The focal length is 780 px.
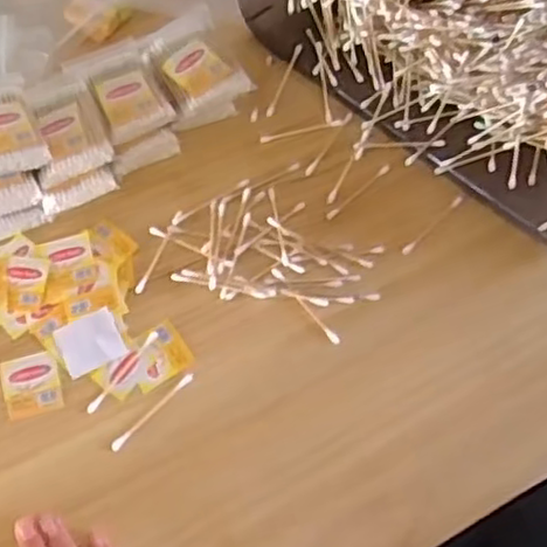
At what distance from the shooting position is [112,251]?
57.9 centimetres

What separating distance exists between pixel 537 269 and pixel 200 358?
257mm

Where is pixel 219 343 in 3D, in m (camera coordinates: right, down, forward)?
(-0.039, 0.049, 0.559)

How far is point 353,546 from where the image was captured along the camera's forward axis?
20.24 inches

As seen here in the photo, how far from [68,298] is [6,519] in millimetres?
154

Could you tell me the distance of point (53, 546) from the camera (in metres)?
0.480

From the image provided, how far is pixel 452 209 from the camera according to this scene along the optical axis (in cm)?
62.1

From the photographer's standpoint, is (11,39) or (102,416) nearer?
(102,416)

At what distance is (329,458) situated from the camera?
539 mm

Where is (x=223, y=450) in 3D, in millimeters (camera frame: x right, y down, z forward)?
(-34, 117, 528)

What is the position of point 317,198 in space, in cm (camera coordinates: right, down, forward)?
(3.4, -6.0, 61.5)

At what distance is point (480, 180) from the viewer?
2.080 feet

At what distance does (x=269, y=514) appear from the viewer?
0.515 metres

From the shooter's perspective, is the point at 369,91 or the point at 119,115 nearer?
the point at 119,115

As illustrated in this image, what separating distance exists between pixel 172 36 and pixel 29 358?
0.278 metres

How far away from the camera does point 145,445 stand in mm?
525

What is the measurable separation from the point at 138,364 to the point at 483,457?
0.792 feet

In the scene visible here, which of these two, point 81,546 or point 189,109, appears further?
point 189,109

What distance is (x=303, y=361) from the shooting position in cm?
56.1

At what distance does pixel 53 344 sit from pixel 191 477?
0.441 ft

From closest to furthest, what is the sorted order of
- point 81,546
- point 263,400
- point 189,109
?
point 81,546
point 263,400
point 189,109

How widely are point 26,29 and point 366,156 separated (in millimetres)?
312

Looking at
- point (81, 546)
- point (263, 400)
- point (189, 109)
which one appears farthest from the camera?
point (189, 109)
